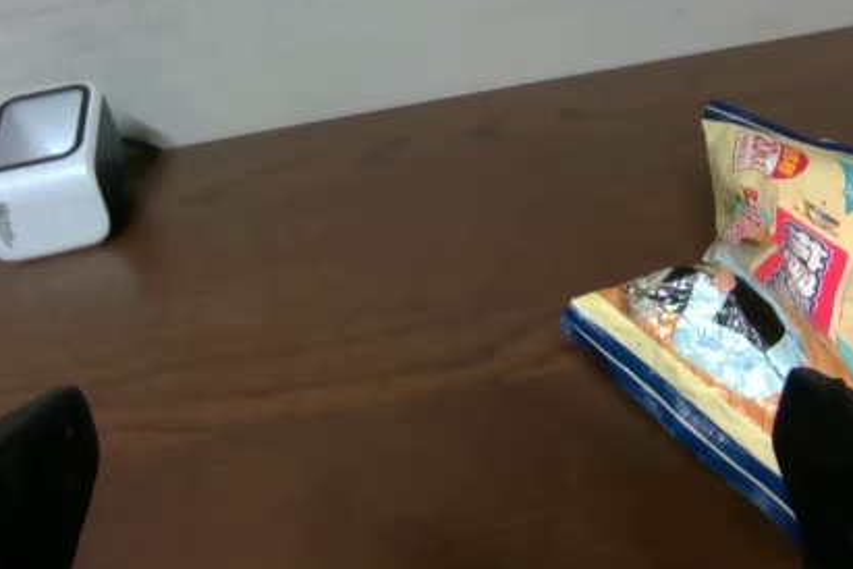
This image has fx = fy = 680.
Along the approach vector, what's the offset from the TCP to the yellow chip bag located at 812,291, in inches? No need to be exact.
Close to 8 inches.
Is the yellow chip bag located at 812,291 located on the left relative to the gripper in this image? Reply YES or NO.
NO
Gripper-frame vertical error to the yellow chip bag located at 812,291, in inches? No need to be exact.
Go 4 inches down.
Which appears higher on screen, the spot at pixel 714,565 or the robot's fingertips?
In the photo, the robot's fingertips appear higher than the spot at pixel 714,565.
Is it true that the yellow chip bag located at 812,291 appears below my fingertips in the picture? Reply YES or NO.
NO.
